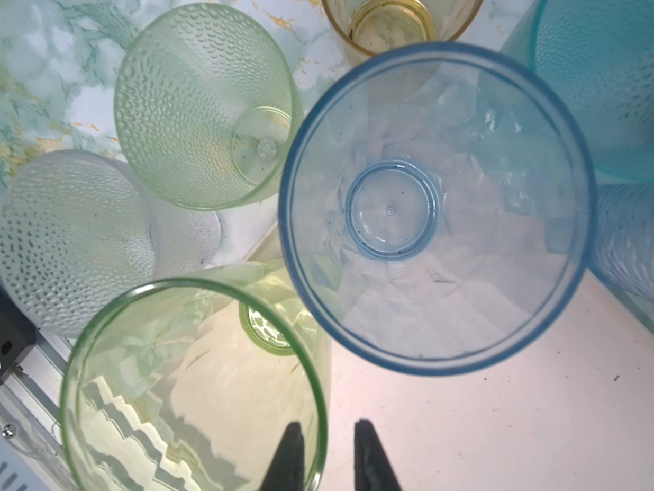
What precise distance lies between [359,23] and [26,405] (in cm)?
35.9

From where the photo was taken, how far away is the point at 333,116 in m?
0.10

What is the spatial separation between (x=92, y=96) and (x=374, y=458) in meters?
0.28

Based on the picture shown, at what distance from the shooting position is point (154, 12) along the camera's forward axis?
241mm

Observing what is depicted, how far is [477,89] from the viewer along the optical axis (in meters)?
0.10

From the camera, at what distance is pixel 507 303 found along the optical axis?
10.1 cm

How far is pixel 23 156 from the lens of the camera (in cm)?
25.9

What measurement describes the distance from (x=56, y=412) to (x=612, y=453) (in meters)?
0.40

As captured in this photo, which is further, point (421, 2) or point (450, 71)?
point (421, 2)

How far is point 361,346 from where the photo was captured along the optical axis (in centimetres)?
10.2

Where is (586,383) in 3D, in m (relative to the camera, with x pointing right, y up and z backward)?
(0.167, -0.084, -0.232)

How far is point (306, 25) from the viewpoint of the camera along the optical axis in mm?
233

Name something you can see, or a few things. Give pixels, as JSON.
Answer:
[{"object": "tall green glass", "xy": [175, 425]}]

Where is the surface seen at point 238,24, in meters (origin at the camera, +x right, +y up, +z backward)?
(-0.035, 0.084, -0.141)

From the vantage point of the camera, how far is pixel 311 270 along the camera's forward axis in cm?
10.4

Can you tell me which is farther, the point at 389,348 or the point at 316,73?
the point at 316,73

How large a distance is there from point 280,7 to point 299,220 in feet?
0.64

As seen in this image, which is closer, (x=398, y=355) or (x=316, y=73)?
(x=398, y=355)
